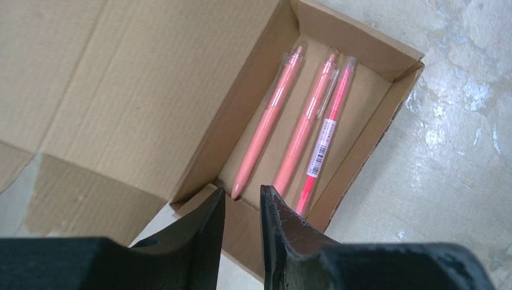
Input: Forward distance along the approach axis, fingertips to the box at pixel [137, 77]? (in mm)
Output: Approx. 65 millimetres
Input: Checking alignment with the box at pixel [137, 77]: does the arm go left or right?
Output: Left
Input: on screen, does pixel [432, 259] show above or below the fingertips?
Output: Below
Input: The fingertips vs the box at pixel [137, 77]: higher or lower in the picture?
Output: Lower
